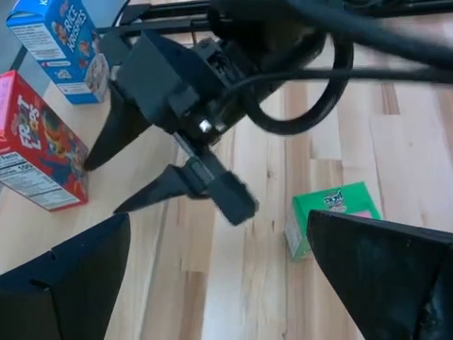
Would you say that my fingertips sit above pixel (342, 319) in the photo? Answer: yes
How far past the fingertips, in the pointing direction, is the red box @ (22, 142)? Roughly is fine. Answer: 13 cm
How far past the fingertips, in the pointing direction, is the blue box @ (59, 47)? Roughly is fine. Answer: 23 cm
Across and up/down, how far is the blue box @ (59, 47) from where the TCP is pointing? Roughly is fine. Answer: left 14 cm, up 7 cm
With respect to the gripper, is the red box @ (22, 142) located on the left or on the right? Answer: left
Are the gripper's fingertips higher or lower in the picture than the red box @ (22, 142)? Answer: lower
